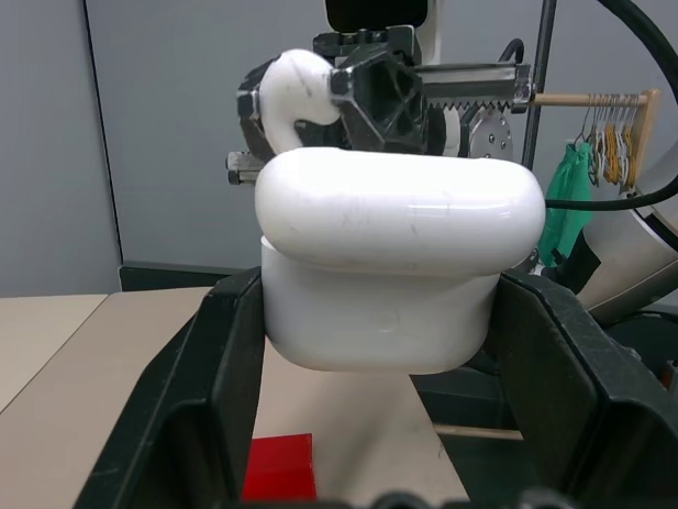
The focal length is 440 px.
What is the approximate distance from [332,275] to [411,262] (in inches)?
0.68

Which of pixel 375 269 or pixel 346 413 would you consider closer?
pixel 375 269

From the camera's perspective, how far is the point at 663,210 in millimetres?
273

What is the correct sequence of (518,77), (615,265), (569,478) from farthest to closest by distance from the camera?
(615,265)
(518,77)
(569,478)

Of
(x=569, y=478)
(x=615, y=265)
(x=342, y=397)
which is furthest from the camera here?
(x=342, y=397)

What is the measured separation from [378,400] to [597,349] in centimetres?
35.6

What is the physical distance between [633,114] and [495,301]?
3.067ft

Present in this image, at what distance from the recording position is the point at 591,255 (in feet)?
1.010

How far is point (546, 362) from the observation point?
70 mm

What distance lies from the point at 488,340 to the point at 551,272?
27.4cm

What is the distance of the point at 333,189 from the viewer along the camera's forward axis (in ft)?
0.231

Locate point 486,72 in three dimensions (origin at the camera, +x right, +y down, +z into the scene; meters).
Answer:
(0.046, -0.057, 0.134)

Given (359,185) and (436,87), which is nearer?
(359,185)

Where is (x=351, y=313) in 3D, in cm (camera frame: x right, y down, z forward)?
(0.2, 1.2, 8.7)

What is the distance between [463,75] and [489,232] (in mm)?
86

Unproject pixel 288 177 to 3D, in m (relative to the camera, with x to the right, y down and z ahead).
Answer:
(-0.008, -0.013, 0.072)

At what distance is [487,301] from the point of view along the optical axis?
0.291 ft

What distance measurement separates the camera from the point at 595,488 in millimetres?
64

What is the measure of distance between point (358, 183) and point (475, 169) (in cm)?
2.1

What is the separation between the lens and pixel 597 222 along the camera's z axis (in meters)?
0.309

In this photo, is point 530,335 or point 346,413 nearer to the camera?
point 530,335

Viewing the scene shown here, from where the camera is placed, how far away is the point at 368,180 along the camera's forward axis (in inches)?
2.81

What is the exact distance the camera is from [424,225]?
70 millimetres
